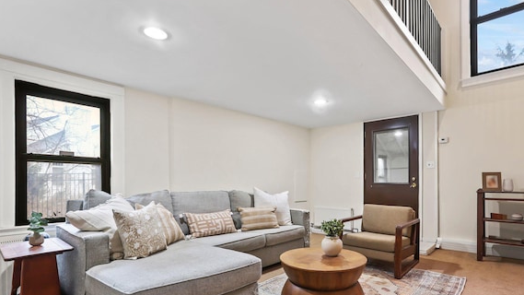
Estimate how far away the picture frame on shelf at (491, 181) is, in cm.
360.9
